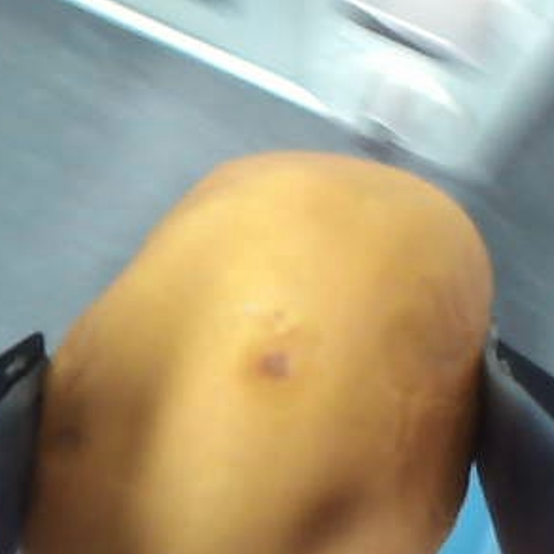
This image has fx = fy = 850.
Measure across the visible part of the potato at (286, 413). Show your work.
True size ≈ 5.8 cm
Endpoints: (48, 381), (471, 438)
Apparent size = √((471 − 48)² + (438 − 381)²) = 427 px
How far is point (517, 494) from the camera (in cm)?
10.9
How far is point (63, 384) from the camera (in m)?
0.11
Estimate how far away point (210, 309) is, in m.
0.10
